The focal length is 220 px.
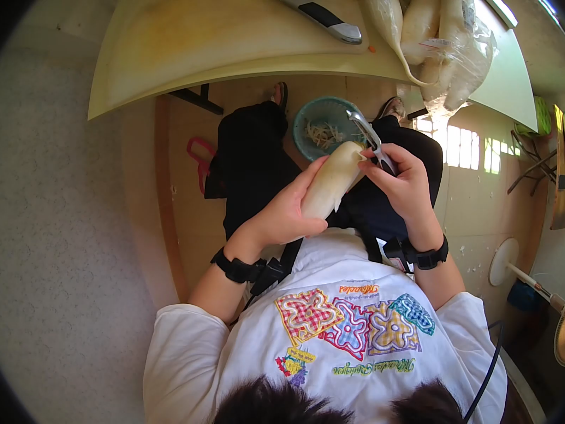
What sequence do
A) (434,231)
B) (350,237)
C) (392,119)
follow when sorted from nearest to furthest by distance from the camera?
(434,231) < (350,237) < (392,119)

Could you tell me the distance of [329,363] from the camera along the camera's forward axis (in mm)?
177

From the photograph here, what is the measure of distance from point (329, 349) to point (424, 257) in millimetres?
197

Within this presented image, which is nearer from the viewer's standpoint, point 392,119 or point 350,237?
point 350,237

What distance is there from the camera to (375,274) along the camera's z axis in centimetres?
30.4

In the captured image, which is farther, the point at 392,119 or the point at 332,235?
the point at 392,119

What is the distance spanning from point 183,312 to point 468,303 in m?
0.440

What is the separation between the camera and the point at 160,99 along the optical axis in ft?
2.920

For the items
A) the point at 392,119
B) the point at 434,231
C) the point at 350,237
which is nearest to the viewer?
the point at 434,231

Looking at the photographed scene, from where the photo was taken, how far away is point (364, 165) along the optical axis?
269mm

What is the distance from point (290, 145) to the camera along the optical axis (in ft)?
2.455

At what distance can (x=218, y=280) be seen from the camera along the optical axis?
1.050 ft

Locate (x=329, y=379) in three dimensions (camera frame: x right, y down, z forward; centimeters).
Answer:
(4.5, 16.4, 16.2)

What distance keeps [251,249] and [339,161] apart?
0.176 m

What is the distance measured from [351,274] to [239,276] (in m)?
0.170

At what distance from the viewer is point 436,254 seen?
0.839 feet

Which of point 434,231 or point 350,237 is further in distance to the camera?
point 350,237

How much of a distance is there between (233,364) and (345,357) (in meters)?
0.115

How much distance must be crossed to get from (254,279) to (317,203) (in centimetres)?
16.1

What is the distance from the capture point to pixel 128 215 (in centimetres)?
78.2

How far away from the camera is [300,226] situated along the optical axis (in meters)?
0.282

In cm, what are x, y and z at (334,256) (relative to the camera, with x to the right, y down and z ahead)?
(8.4, 7.1, 33.6)

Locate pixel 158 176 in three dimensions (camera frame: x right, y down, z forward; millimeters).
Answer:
(-631, -181, 966)
